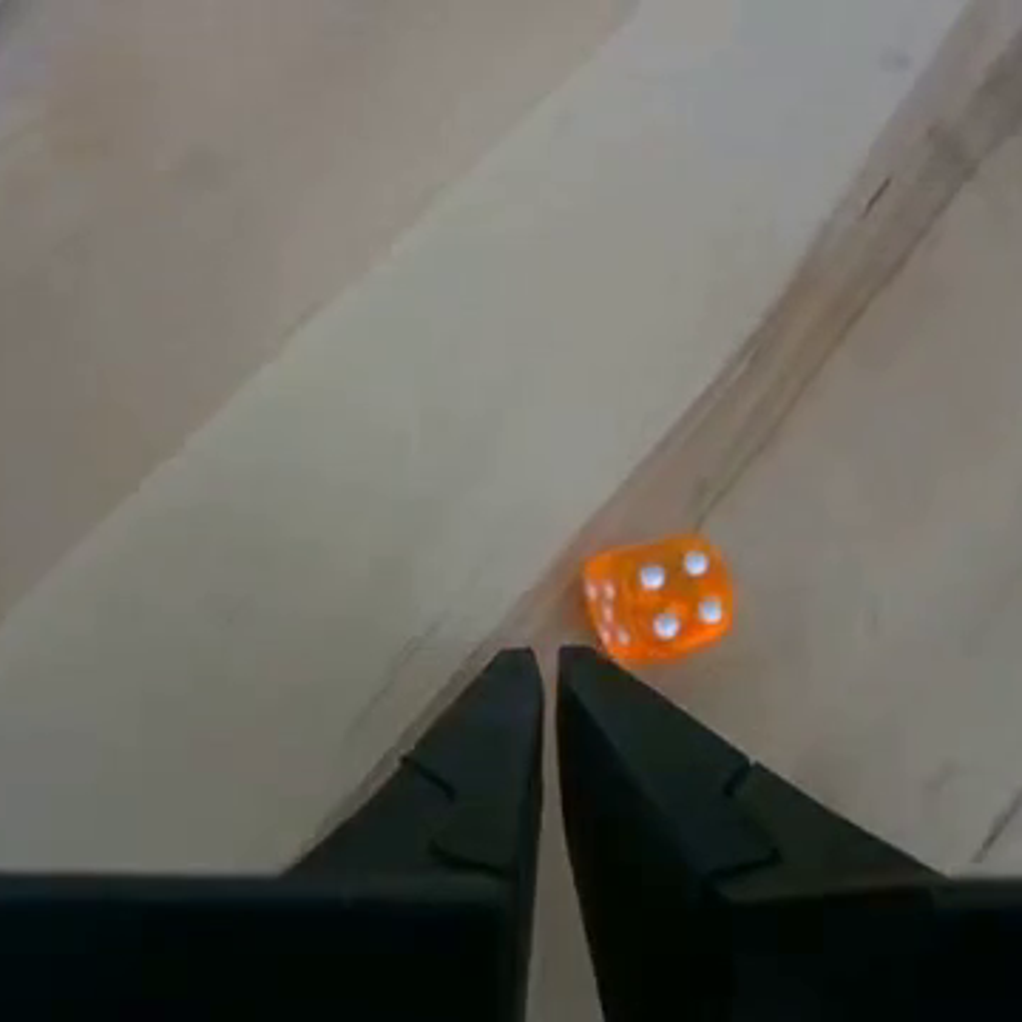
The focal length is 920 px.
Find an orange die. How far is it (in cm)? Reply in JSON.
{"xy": [651, 583], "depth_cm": 11.2}
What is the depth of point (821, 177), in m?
0.137
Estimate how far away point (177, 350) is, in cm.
11.3
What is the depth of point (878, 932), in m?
0.041
